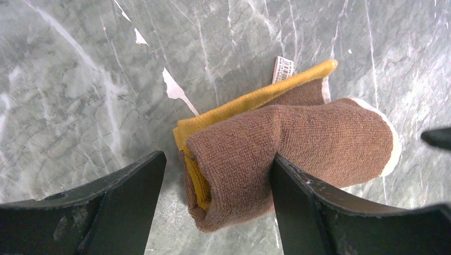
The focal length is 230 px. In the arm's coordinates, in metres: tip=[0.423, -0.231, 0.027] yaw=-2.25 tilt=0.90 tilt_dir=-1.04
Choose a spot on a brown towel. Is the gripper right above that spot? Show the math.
Brown towel: at (335, 137)
Spot straight below the gripper: (215, 155)
Gap right in the image ≈ 0.063 m
Gap up in the image ≈ 0.014 m
Image right, in the arm's axes = (cos(yaw), sin(yaw)) = (cos(-2.25), sin(-2.25)) = (-0.628, -0.778)
Image up, in the arm's axes = (-sin(yaw), cos(yaw)) = (0.778, -0.628)
Move = gap right × image right + gap up × image up = 0.063 × (-0.628, -0.778) + 0.014 × (0.778, -0.628) = (-0.029, -0.058) m
Goal = tip + move = (0.423, -0.231) + (-0.029, -0.058) = (0.394, -0.289) m
Length of the move = √((-0.029)² + (-0.058)²) = 0.065 m
Lined up (within 0.02 m)? 0.065 ≥ 0.02, so no
